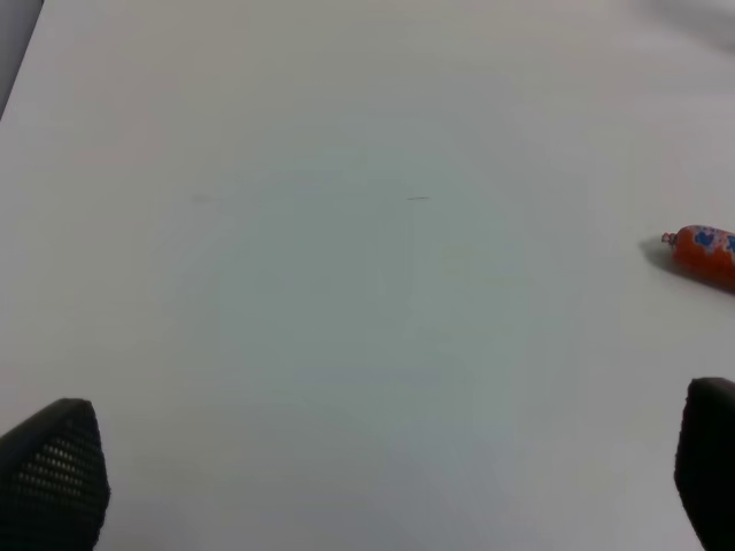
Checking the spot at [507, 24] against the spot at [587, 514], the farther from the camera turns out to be the spot at [507, 24].
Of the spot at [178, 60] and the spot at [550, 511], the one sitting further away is the spot at [178, 60].
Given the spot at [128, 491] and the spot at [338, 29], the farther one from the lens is the spot at [338, 29].
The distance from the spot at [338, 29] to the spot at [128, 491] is 36.7 cm.
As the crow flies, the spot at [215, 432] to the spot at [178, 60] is 29.5 cm.
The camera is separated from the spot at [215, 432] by 36.4 cm.
